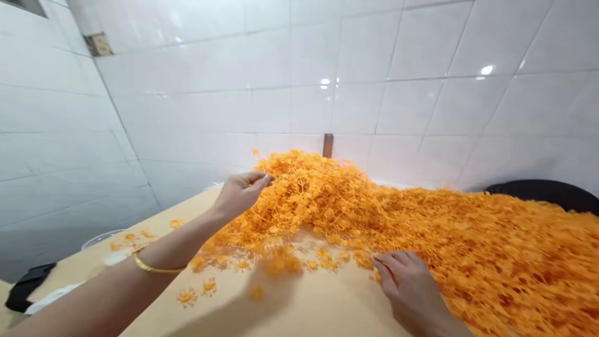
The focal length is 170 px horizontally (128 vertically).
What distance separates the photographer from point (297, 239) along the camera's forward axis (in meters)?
0.39

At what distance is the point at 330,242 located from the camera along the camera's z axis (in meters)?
0.38

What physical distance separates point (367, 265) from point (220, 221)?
31.3 centimetres

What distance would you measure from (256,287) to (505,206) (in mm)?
587

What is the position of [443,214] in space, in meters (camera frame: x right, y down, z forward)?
(0.362, 0.154, 0.419)

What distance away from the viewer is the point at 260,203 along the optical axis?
433 millimetres

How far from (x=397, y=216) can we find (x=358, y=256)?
0.19 meters

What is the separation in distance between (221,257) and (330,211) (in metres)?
0.27

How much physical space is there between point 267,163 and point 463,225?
50.4 centimetres

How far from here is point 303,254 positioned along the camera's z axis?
347 millimetres

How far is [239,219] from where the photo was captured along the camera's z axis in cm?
35.4

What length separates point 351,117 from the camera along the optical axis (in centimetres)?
59.9

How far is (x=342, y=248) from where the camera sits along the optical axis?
0.36m

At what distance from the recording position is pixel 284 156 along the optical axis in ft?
1.61

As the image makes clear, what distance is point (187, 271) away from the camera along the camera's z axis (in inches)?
11.51

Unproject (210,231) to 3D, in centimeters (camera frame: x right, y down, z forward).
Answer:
(-11.3, 10.6, 20.0)

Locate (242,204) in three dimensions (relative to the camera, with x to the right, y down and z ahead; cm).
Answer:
(-7.8, 6.5, 22.2)

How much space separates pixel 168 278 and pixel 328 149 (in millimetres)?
588
